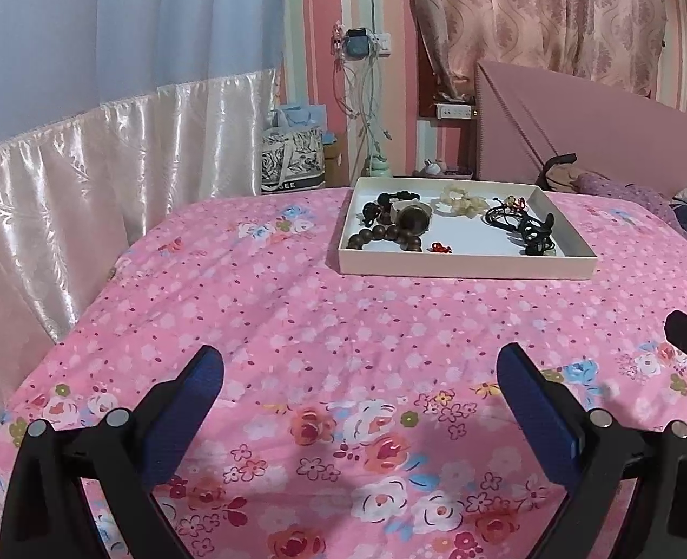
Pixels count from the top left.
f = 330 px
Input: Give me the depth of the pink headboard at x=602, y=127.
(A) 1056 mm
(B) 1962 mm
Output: (A) 1056 mm
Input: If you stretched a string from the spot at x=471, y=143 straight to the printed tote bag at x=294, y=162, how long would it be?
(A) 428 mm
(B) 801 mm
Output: (B) 801 mm
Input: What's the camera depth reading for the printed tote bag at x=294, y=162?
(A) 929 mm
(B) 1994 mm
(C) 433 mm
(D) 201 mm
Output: (A) 929 mm
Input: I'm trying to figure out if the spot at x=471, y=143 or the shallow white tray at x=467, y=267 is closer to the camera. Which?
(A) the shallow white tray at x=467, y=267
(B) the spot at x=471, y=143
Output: (A) the shallow white tray at x=467, y=267
